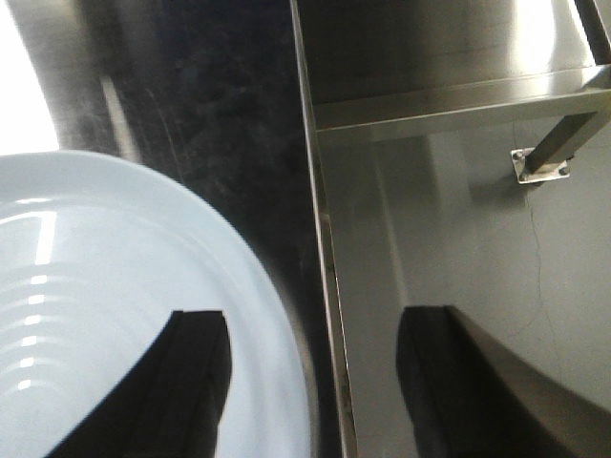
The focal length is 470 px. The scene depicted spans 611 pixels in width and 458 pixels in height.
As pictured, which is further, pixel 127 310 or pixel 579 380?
pixel 579 380

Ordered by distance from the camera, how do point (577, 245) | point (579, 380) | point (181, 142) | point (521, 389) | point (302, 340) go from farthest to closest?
point (577, 245)
point (579, 380)
point (181, 142)
point (302, 340)
point (521, 389)

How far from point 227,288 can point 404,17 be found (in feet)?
2.082

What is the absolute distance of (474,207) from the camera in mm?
999

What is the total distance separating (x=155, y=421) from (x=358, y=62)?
648 millimetres

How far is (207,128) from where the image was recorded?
7.33 inches

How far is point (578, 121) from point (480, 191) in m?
0.316

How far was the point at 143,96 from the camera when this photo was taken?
194 millimetres

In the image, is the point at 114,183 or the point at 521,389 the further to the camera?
the point at 114,183

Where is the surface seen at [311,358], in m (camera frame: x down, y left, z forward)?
(0.047, -0.002, 0.156)

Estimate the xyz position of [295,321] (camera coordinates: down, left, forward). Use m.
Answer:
(0.036, 0.003, 0.160)

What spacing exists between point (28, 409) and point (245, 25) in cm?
16.5

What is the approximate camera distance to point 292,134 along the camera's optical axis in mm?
181

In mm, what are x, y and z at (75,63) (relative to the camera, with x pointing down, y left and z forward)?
(-64, 97, 203)

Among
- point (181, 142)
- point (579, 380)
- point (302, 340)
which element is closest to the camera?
point (302, 340)

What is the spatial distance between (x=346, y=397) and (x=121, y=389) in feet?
0.309

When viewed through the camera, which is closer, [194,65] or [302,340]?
[302,340]

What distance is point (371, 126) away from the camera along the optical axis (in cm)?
61.9

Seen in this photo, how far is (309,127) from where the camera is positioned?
7.31 inches

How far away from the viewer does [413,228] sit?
39.32 inches

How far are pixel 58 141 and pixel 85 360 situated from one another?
0.087m

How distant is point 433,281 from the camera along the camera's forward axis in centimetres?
96.0

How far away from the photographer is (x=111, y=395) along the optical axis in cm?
8.5
